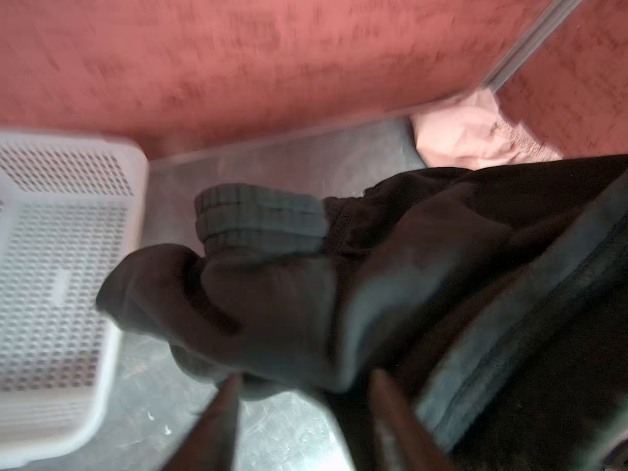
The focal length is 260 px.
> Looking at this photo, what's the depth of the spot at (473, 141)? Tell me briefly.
Along the camera's viewing axis, the spot at (473, 141) is 59.6 cm out.
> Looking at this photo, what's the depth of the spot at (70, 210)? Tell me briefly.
Along the camera's viewing axis, the spot at (70, 210) is 41.2 cm out.
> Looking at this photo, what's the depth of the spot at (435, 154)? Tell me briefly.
Along the camera's viewing axis, the spot at (435, 154) is 58.5 cm out.
